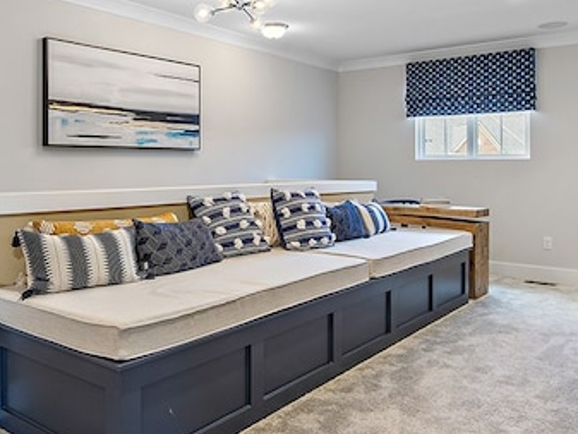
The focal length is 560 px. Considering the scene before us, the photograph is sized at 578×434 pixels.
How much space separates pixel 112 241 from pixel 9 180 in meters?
1.48

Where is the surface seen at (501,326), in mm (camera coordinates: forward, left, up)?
(4176, -1484, -761)

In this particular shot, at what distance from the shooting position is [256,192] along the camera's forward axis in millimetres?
3957

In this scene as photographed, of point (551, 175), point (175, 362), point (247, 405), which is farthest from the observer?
point (551, 175)

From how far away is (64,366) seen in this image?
2.10 metres

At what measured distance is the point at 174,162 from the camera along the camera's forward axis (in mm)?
4830

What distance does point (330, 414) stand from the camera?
105 inches

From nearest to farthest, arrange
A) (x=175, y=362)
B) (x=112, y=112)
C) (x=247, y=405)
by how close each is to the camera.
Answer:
(x=175, y=362)
(x=247, y=405)
(x=112, y=112)

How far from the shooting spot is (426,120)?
6.51 metres

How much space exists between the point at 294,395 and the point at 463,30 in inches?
160

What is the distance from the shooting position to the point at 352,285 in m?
3.23

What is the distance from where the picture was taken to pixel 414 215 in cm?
538

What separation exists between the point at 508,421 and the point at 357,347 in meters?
0.89

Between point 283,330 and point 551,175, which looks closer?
point 283,330

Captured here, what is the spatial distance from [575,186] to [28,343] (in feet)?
17.0

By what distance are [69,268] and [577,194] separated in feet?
16.3

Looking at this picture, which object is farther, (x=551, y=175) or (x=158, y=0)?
(x=551, y=175)

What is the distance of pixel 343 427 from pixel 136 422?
973 mm

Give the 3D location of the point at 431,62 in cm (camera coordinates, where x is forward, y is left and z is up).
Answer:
(628, -157, 173)

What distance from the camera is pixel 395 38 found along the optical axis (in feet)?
18.8

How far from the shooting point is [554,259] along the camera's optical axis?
581 centimetres

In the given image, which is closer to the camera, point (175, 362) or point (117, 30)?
point (175, 362)

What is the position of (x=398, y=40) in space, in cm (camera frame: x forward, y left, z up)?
(582, -113, 185)
